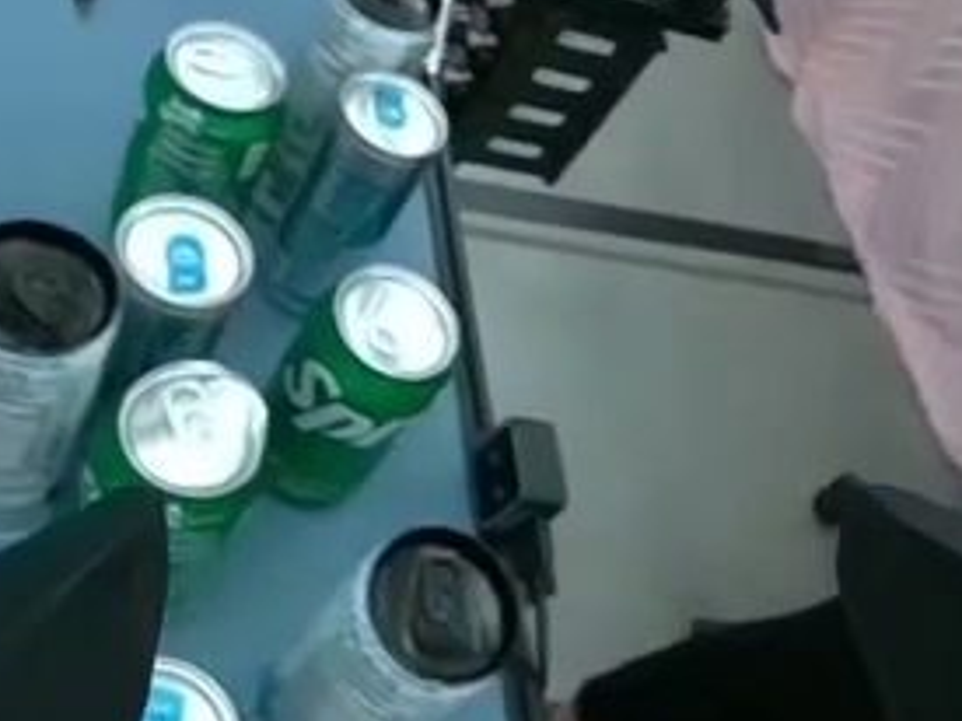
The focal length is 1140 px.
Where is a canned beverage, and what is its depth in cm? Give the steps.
Position in the image: (372, 351)
Endpoints: (296, 338), (398, 428)
Size in pixels = √((398 - 296)² + (428 - 338)²) = 136 px
Real size ≈ 5.7 cm
Depth = focal length · real size / size in pixels = 1140 · 5.7 / 136 = 47.8 cm
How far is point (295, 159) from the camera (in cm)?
55.8
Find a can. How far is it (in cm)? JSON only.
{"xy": [411, 638], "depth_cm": 36.4}
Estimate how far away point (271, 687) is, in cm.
43.9
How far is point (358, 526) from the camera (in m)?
0.544
